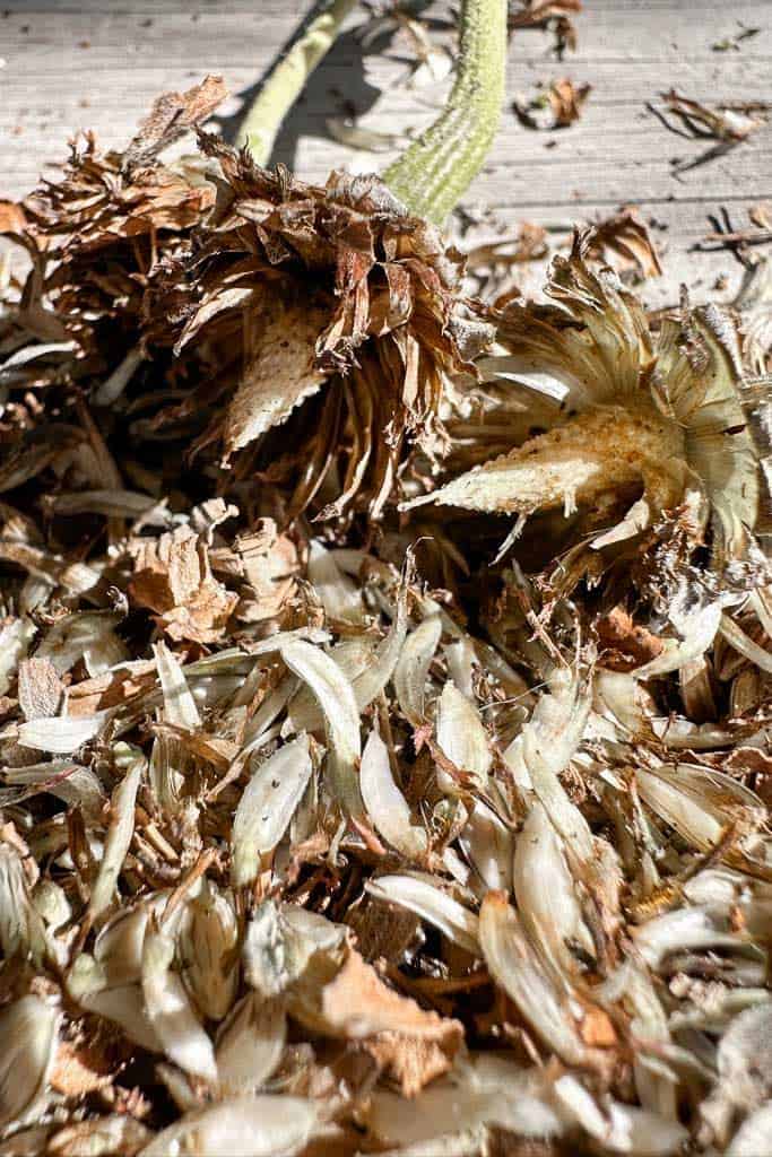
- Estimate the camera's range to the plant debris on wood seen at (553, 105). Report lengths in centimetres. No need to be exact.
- 22 cm
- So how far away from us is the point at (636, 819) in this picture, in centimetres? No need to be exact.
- 15 cm
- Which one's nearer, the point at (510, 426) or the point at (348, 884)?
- the point at (348, 884)
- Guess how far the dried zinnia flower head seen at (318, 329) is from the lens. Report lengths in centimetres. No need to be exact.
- 17 cm
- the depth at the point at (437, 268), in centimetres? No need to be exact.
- 16 cm
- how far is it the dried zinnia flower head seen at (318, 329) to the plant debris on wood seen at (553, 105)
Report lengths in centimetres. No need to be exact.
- 8 cm
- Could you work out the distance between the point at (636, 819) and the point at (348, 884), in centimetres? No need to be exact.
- 3 cm
